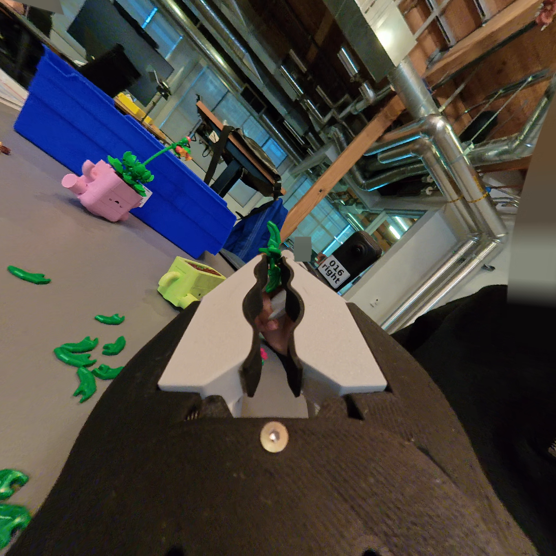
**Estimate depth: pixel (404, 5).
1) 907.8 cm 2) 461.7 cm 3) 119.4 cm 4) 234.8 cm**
4) 234.8 cm

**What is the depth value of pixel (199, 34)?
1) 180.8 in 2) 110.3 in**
1) 180.8 in

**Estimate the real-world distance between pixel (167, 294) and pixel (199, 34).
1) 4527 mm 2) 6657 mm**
2) 6657 mm

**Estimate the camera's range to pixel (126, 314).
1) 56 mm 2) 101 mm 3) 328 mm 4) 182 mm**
4) 182 mm

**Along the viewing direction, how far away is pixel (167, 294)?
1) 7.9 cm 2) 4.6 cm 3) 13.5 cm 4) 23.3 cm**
4) 23.3 cm

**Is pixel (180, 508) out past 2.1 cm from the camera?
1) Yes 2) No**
1) Yes

